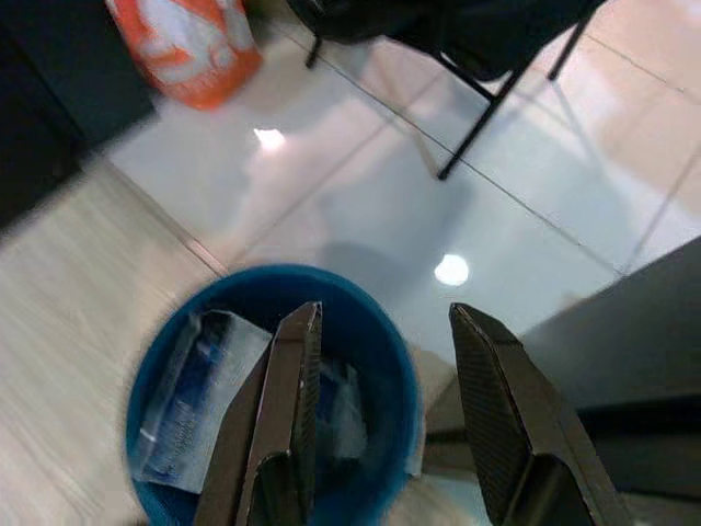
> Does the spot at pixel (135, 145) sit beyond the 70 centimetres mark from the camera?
Yes.
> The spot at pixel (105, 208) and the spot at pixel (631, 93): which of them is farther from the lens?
Between the spot at pixel (105, 208) and the spot at pixel (631, 93), the object deeper in the scene is the spot at pixel (631, 93).
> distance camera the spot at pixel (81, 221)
Measured from the camera, the spot at pixel (81, 221) is 82.7 centimetres away.
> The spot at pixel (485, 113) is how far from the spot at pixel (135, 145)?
The estimated distance from the spot at pixel (485, 113) to the spot at pixel (135, 145) is 68.3 centimetres.
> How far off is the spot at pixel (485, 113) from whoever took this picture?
The spot at pixel (485, 113) has a depth from the camera of 80.1 centimetres.
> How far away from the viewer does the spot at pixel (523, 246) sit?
In this image, the depth of the spot at pixel (523, 246) is roughly 86.3 centimetres.
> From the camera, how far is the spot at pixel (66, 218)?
The camera's distance to the spot at pixel (66, 218) comes out to 82.9 centimetres.
